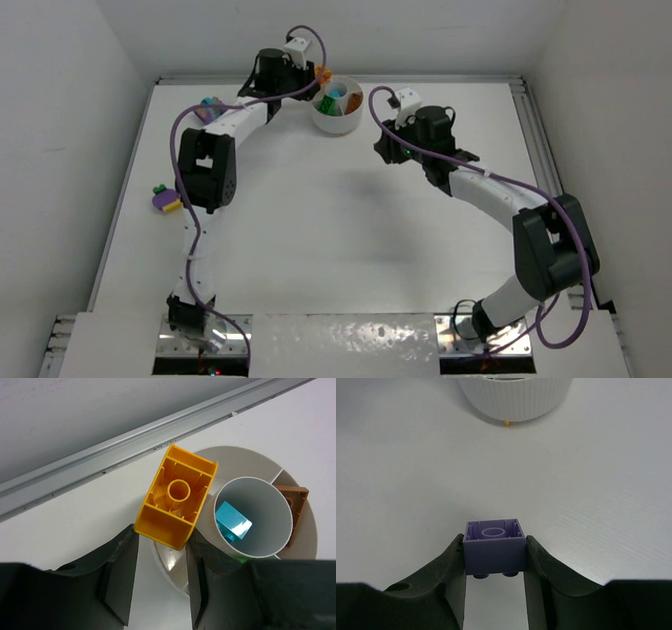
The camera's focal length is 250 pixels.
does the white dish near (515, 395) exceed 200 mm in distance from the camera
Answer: yes
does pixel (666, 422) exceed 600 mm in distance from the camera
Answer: no
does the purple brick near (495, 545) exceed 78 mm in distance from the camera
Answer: yes
